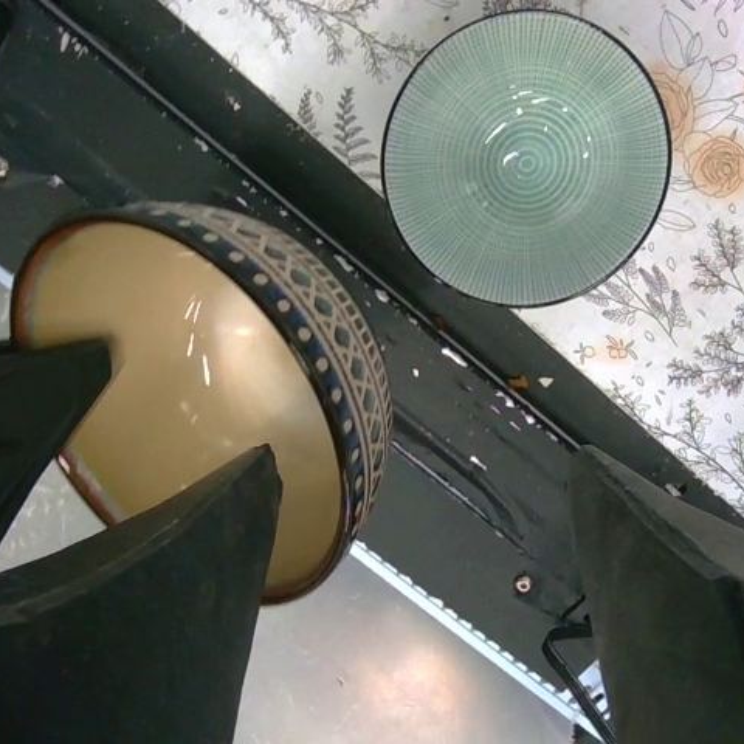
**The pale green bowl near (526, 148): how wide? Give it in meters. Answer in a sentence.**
I'd say 0.111 m.

